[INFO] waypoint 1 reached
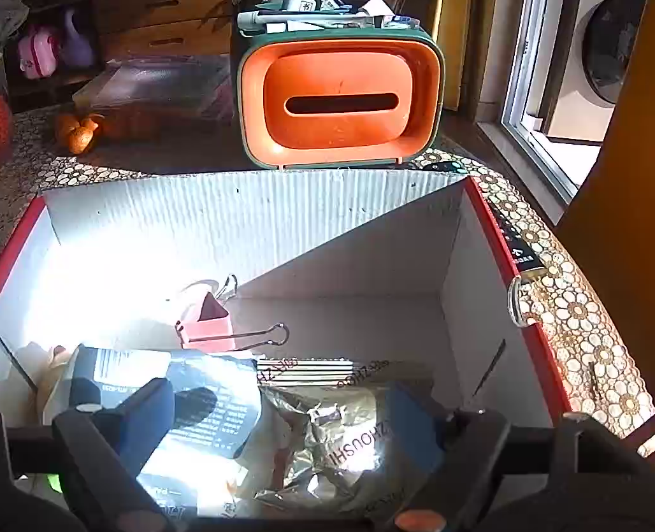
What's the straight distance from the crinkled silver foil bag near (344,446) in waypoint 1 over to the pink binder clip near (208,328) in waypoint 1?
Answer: 11.2 cm
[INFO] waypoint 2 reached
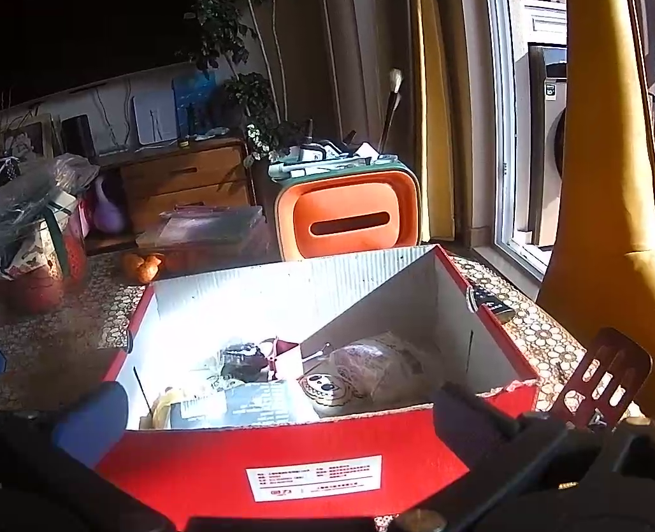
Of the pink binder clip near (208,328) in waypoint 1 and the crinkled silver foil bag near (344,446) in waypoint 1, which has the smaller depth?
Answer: the crinkled silver foil bag
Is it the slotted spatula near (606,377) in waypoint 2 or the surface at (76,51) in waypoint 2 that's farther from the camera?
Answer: the surface at (76,51) in waypoint 2
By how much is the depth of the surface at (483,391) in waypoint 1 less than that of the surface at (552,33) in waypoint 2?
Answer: 128.9 cm
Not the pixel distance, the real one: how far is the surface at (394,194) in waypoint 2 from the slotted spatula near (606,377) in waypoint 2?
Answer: 36.2 cm
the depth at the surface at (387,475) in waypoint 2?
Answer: 27.2 cm
